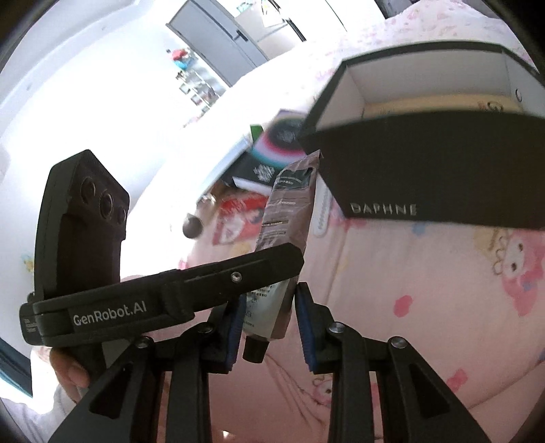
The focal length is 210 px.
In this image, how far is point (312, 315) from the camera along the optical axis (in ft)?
0.29

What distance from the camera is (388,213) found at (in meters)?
0.19

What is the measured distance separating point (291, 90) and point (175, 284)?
0.69 m

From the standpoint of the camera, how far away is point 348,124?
0.430 feet

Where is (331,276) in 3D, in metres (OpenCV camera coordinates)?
(0.065, 0.045, 0.212)

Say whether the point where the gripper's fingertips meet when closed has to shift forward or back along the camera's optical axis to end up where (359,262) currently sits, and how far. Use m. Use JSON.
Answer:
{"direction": "forward", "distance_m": 0.070}

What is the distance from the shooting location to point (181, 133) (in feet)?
7.10

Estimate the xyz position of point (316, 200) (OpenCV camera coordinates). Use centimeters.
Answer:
(6.2, -4.4, 27.0)

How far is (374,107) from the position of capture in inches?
10.71

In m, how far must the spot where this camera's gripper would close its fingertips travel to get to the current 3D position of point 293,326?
0.11

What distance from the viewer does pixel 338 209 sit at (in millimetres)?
244

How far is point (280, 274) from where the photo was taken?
0.313ft

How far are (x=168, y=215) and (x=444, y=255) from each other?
0.59 metres

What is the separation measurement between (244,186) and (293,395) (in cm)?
28.3

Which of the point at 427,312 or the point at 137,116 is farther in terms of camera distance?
the point at 137,116

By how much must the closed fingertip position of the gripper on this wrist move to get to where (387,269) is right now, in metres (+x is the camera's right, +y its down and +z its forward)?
(0.111, -0.003, 0.048)

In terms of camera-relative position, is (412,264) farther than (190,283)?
Yes

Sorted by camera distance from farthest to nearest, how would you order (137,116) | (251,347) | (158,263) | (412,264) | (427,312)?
(137,116), (158,263), (412,264), (427,312), (251,347)

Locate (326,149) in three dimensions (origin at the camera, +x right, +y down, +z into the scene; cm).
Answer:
(4.6, -7.0, 16.0)

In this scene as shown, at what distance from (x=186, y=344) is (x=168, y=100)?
2.84m

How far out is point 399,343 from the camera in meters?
0.06

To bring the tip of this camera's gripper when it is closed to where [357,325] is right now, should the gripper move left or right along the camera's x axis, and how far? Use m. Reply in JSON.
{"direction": "right", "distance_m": 0.080}

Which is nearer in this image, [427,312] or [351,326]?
[427,312]

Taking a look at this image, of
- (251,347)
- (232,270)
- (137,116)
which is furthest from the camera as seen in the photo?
(137,116)

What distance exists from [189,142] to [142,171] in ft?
4.90

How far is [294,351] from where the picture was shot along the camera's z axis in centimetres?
20.4

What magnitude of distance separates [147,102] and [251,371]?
276.1cm
